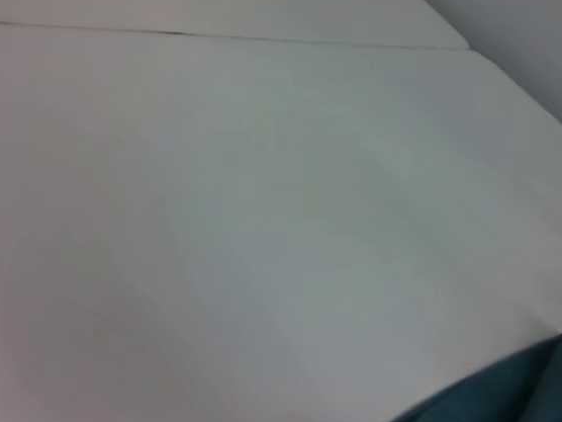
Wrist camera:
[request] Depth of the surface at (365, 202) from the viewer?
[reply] 0.366 meters
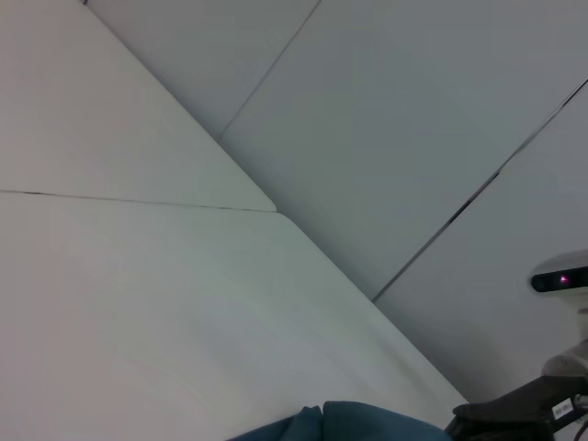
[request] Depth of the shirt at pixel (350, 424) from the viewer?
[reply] 0.417 meters
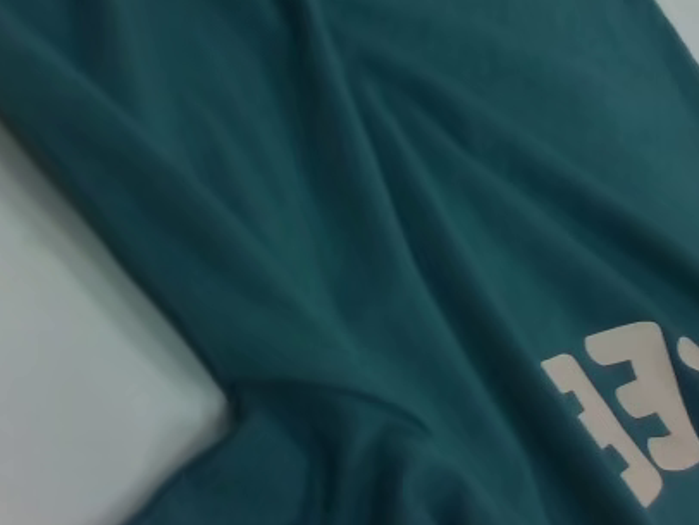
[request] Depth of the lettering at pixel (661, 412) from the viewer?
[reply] 0.378 meters
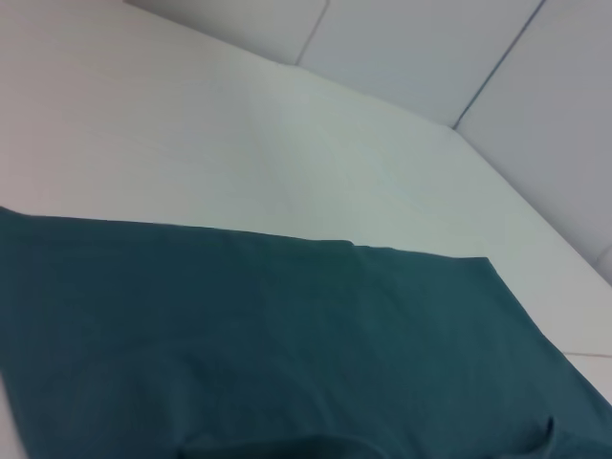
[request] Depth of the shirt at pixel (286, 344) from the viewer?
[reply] 0.394 meters
